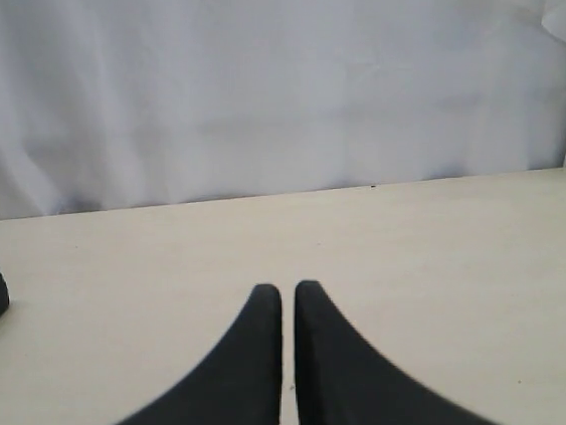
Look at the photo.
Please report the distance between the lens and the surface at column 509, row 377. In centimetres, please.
38.9 centimetres

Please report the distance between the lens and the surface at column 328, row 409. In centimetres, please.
6.6 centimetres

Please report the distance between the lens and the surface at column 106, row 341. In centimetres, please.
46.2 centimetres

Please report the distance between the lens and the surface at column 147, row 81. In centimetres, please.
64.8 centimetres

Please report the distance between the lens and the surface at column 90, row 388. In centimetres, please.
40.9 centimetres

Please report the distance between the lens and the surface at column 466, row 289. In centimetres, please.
49.0 centimetres

